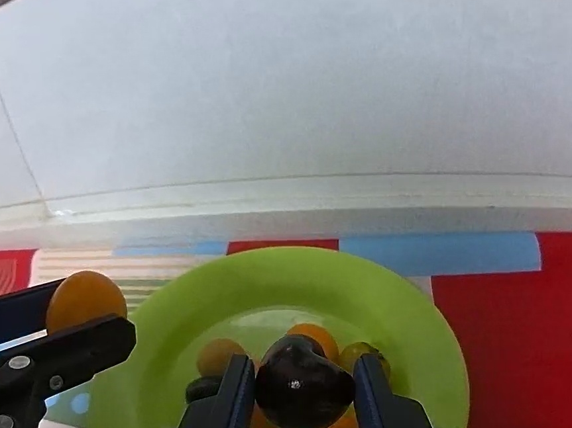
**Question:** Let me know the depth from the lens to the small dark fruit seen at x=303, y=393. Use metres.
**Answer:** 0.112 metres

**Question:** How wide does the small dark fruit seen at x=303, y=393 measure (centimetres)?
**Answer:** 2.9 centimetres

